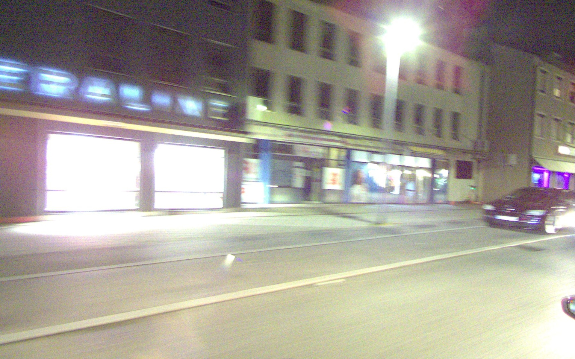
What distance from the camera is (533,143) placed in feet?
64.1

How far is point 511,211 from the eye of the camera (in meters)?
9.71

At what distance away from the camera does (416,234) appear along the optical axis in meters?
8.08

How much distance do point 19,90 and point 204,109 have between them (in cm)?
507

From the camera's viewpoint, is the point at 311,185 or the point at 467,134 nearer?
the point at 311,185

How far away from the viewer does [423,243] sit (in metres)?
6.98

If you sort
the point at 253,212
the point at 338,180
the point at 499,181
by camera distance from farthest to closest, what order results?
the point at 499,181, the point at 338,180, the point at 253,212

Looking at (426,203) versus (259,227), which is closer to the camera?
(259,227)

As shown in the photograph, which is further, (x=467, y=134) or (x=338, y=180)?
(x=467, y=134)

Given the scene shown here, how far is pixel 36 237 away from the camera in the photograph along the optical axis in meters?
6.27

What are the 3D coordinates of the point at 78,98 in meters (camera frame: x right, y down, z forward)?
(-6.31, -2.39, 8.80)

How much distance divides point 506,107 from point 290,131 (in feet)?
51.5

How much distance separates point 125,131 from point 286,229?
6080mm

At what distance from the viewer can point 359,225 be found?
9.12m

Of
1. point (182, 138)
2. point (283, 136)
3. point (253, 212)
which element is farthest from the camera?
point (283, 136)

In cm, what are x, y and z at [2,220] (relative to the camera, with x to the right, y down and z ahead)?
(-770, 101, 791)

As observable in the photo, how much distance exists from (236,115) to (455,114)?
16.3 metres

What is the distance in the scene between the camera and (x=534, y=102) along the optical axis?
1946cm

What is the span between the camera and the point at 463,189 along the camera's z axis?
20687 mm

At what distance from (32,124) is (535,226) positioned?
15228mm

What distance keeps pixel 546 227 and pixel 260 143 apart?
11.0m

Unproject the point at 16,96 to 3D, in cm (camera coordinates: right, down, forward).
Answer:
(-740, -221, 797)

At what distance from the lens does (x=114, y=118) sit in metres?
8.69
